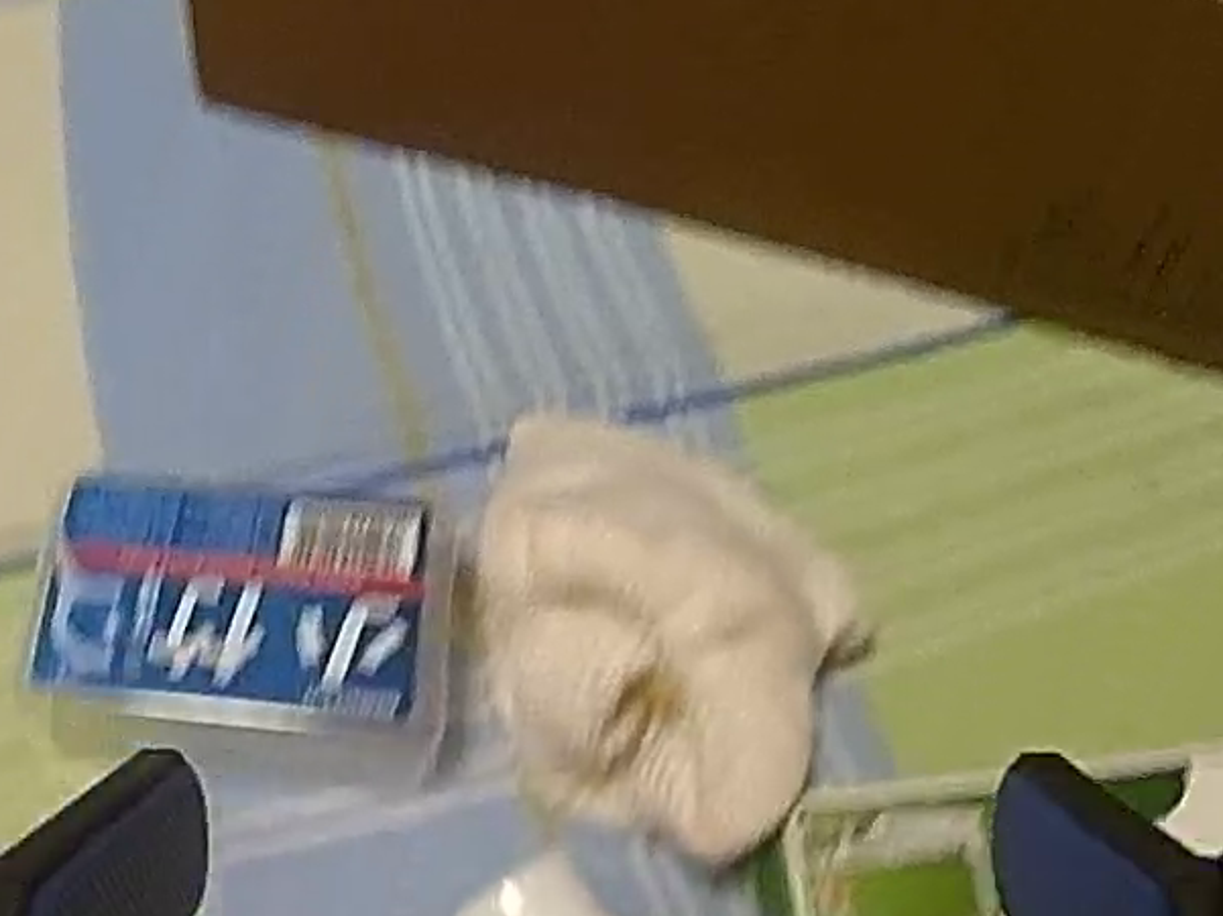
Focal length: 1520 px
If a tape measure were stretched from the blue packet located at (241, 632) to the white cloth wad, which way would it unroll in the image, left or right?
Right
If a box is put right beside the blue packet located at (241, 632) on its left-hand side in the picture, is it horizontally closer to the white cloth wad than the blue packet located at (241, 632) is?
No
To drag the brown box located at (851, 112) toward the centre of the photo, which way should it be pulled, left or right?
Left
